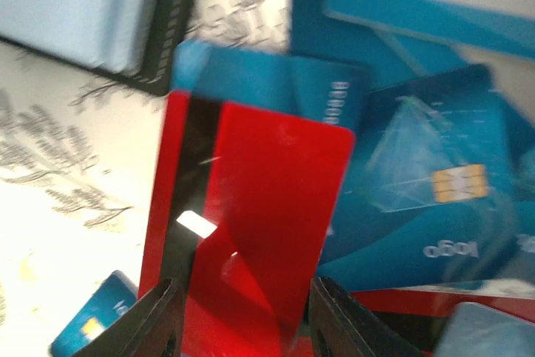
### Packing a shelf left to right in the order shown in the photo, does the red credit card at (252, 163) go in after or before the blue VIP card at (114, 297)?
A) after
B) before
A

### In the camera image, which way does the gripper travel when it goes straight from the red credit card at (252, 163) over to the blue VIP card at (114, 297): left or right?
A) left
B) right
A

